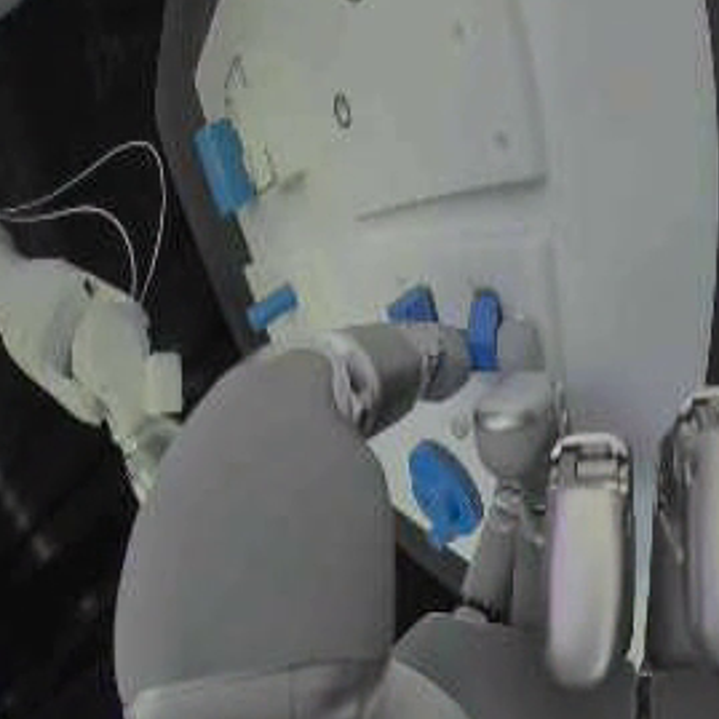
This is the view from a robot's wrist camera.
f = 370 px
> Could you estimate how much farther the spot at (316, 207) is from the camera than the spot at (455, 426)?
A) 10.7 cm
B) 2.2 cm
C) 4.9 cm
C
> The spot at (498, 298) is how far from the camera?
A) 18.0 cm
B) 8.5 cm
C) 12.4 cm
D) 5.8 cm
C
> From this vantage point, how far off is the spot at (378, 81)?
A) 64.8 cm
B) 22.0 cm
C) 12.8 cm
D) 37.7 cm
C
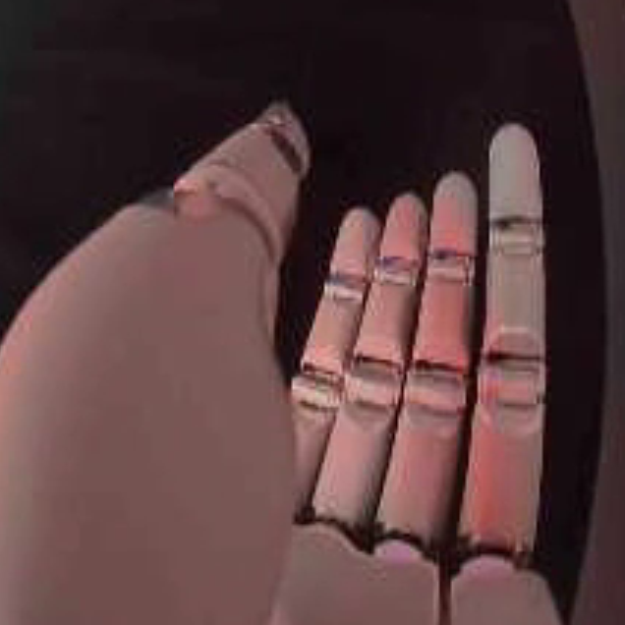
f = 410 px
> The spot at (101, 157) is how far from the camera?
A) 420.0 cm
B) 226.0 cm
C) 65.4 cm
D) 121.6 cm
C
> From this vantage point, how far off is the spot at (66, 125)?
A) 31.5 cm
B) 68.3 cm
B
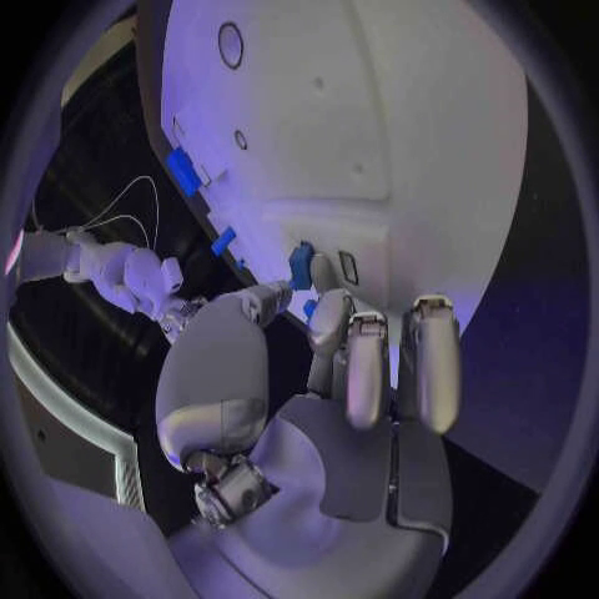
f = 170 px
> The spot at (180, 177) is how far from the camera?
A) 34.7 cm
B) 17.7 cm
C) 24.8 cm
B
> From this vantage point, how far off is the spot at (288, 149)?
A) 31.5 cm
B) 11.8 cm
C) 7.2 cm
D) 19.3 cm
C
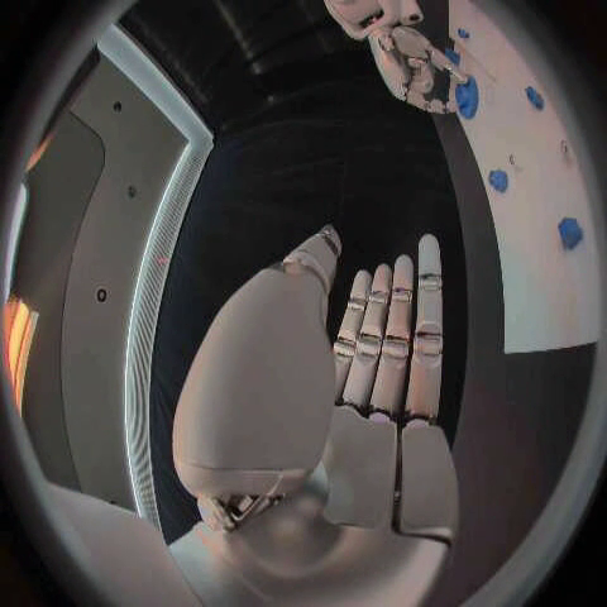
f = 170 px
> The spot at (161, 264) is how far from the camera?
A) 50.2 cm
B) 94.5 cm
B
> From this vantage point, how far off is the spot at (189, 195)?
A) 153.6 cm
B) 53.0 cm
C) 75.6 cm
D) 107.7 cm
D
